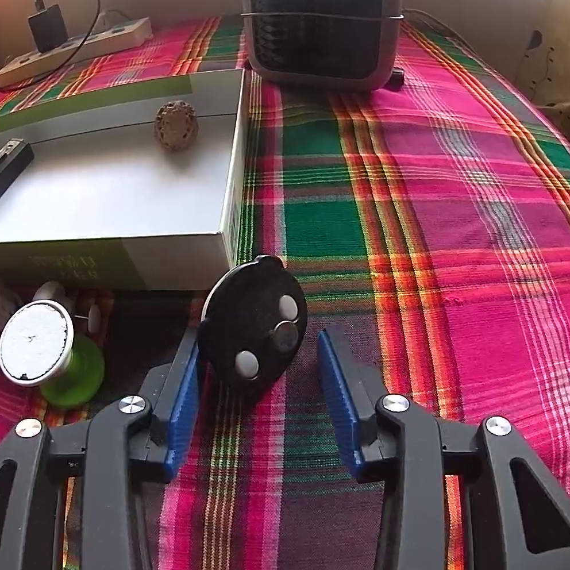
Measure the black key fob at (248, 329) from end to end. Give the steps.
Real size ≈ 4.0 cm
Edge pixels: (214, 370), (293, 277)
Size in the image = √((293 − 214)² + (370 − 277)²) = 122 px
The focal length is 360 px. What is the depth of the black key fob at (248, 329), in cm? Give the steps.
Distance = focal length × real size / size in the image = 360 × 4.0 / 122 = 11.8 cm
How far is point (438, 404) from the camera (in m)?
0.11
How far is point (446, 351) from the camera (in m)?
0.12
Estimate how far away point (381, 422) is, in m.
0.07
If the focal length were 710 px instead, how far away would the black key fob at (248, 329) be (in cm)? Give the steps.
Distance = focal length × real size / size in the image = 710 × 4.0 / 122 = 23.3 cm
